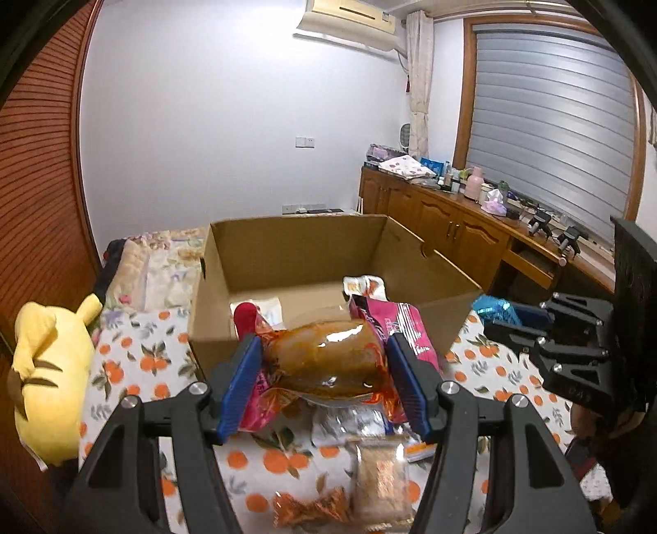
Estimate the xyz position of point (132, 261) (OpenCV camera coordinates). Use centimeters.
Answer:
(-73.9, -4.5, 74.9)

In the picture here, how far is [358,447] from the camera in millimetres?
194

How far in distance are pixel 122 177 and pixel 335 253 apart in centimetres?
195.1

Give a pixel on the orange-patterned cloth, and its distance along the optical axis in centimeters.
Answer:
[123,370], 23.0 centimeters

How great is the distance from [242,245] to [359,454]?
1.051 feet

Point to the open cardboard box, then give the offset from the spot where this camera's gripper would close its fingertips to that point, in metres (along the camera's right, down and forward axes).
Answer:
(304, 255), offset (-0.037, -0.064, 0.285)

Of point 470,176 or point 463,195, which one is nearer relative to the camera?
point 470,176

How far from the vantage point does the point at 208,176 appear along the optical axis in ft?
5.58

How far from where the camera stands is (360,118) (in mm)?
1939

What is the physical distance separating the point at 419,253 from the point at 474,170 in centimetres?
154.1

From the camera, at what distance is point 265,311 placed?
1.172 feet

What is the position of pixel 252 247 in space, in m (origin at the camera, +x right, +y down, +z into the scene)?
(-0.116, -0.040, 0.378)

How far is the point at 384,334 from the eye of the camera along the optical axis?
123mm

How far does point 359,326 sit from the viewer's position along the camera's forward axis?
4.43 inches

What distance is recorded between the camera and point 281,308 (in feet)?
1.21

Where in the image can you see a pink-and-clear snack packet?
(329,362)

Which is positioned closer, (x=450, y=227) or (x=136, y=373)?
(x=136, y=373)

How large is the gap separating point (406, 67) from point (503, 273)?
2.07 meters

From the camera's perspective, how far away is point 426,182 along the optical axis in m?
1.68

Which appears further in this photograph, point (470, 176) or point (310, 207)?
point (310, 207)
